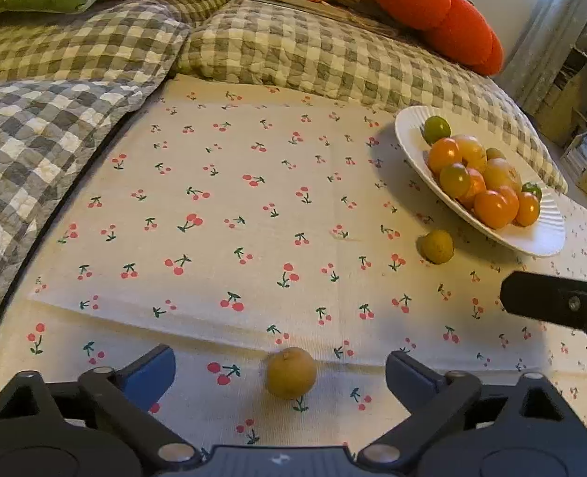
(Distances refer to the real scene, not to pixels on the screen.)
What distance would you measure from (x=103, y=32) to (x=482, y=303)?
0.452 m

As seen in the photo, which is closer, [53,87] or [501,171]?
[53,87]

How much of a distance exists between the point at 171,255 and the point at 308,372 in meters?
0.114

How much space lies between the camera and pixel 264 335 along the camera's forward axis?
0.194 m

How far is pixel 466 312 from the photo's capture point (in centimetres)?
24.1

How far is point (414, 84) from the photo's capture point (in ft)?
1.282

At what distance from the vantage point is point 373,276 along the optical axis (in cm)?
24.1

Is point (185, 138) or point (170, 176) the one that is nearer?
point (170, 176)

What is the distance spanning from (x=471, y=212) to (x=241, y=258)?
21.0 cm

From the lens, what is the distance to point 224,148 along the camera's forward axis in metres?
0.295

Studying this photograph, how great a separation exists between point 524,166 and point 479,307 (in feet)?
0.728

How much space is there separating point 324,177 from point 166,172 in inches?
5.20

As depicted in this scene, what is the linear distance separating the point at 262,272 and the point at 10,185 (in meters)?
0.181

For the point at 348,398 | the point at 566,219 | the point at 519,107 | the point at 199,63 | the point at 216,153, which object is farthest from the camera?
the point at 519,107

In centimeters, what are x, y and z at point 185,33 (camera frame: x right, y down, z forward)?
(-11.4, -22.7, 32.1)

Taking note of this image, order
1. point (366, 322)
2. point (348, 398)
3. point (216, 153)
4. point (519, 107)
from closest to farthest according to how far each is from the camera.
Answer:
point (348, 398) < point (366, 322) < point (216, 153) < point (519, 107)

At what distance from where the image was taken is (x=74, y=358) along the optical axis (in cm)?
15.6

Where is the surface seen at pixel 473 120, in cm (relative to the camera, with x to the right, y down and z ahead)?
(24.1, -16.3, 40.5)

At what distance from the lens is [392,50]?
16.16 inches

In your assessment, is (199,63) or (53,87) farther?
(199,63)

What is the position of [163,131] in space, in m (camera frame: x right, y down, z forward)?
(-0.117, -0.100, 0.293)

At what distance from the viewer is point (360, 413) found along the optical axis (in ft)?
0.577

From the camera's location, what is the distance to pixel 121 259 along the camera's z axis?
0.669 feet
